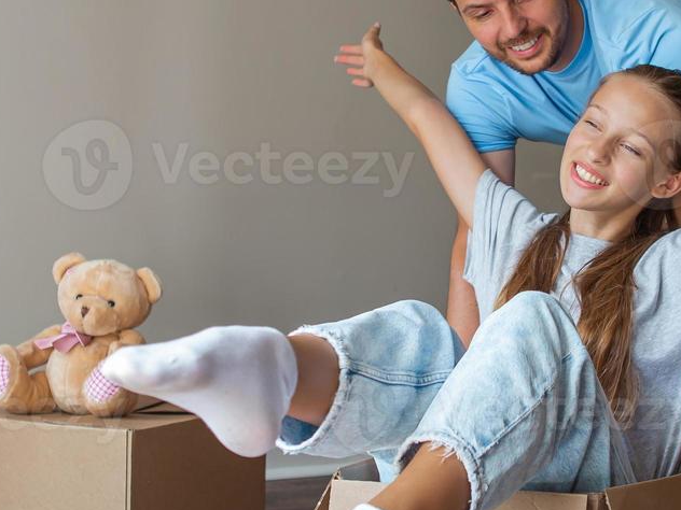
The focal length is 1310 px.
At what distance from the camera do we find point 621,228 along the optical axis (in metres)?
1.57

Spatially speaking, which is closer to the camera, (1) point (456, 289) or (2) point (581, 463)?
(2) point (581, 463)

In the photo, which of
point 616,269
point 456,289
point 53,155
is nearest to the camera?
point 616,269

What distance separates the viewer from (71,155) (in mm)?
2446

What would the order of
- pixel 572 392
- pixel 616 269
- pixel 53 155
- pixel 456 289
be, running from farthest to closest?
pixel 53 155, pixel 456 289, pixel 616 269, pixel 572 392

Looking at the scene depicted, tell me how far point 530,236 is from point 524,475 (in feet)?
1.56

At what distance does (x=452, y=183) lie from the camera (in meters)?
1.72

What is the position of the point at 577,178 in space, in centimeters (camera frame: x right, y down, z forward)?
(28, -9, 154)

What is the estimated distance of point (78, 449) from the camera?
67.1 inches

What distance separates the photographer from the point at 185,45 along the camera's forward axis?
2.52 m

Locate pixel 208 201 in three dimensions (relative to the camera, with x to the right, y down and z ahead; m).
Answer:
(-0.25, -0.10, 2.54)

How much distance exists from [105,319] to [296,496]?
738 millimetres

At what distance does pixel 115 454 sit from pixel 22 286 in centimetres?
83

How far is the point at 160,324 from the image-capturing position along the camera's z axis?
2485 millimetres

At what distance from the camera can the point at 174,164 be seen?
2514 mm

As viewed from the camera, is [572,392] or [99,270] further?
[99,270]

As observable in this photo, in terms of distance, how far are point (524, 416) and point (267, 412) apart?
227 mm

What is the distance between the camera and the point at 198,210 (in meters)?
2.54

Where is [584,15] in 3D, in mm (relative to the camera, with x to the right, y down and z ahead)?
(340, -334, 1796)

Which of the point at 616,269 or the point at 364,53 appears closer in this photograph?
the point at 616,269

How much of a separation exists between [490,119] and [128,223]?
33.7 inches

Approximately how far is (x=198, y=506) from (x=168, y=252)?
0.79 meters

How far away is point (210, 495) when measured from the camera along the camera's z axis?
184cm
